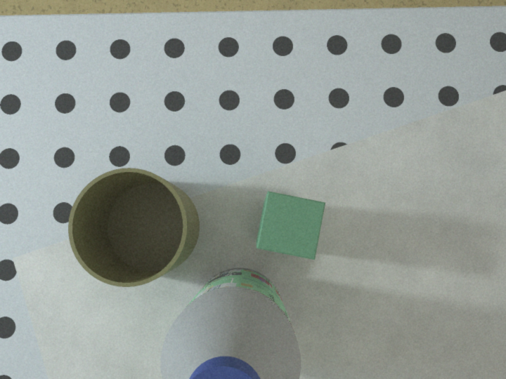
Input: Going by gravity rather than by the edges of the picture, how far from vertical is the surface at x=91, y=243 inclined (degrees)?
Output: 1°.
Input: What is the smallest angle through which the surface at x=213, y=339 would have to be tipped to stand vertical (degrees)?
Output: 28°.
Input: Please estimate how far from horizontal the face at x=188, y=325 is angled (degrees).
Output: 62°.
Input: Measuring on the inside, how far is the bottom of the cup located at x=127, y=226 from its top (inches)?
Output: 3 inches.
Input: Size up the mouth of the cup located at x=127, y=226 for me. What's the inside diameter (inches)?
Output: 3 inches.
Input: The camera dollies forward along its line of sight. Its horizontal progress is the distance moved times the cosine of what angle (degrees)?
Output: 85°.
